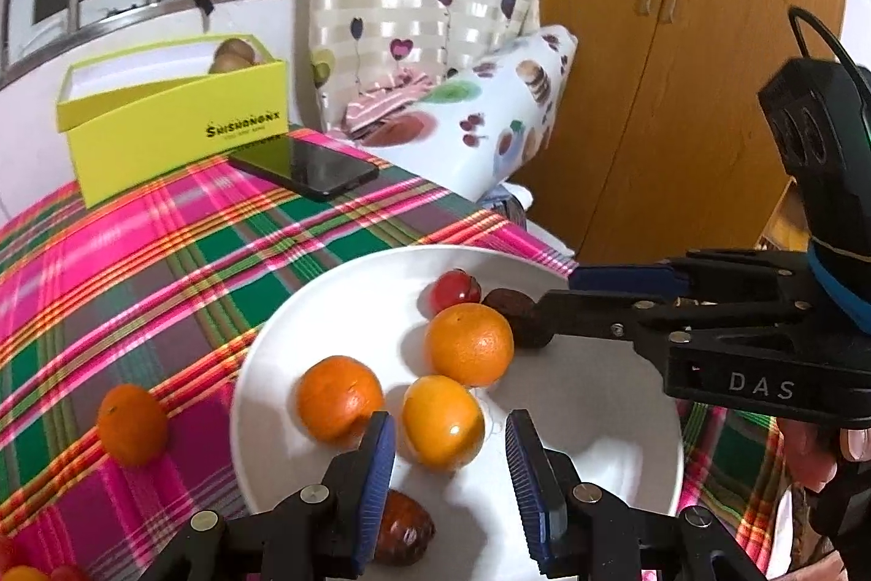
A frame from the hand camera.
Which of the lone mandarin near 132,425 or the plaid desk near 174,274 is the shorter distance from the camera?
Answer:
The lone mandarin.
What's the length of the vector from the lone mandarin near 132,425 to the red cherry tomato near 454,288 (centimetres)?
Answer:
16.6 cm or so.
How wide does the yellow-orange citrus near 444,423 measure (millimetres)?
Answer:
I'd say 30 mm.
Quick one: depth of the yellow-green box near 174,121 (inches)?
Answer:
Roughly 11.0 in from the viewpoint.
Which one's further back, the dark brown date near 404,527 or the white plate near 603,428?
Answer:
The white plate, by depth.
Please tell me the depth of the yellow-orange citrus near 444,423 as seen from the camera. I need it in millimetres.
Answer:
That's 131 mm.
